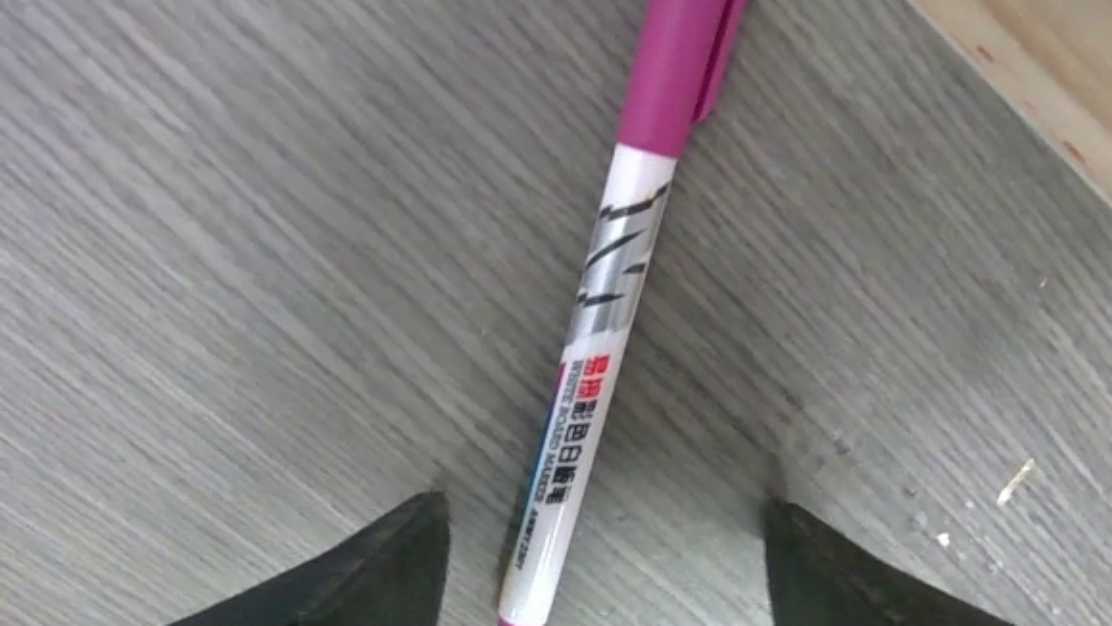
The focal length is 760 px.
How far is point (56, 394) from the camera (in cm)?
14.2
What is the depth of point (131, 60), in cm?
11.9
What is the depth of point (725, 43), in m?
0.114
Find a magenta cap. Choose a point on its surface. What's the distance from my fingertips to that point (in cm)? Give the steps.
Where the fingertips would meet: at (604, 513), depth ≈ 14.9 cm
Magenta cap: at (698, 0), depth ≈ 10.8 cm
Ahead = object depth - fingertip depth = 10.8 - 14.9 = -4.1 cm
Right of the fingertips ≈ 1.4 cm
Down from the fingertips ≈ -7.9 cm
Distance = sqrt(ahead^2 + right^2 + down^2) = sqrt((-4.1)^2 + 1.4^2 + (-7.9)^2) = 9.0 cm
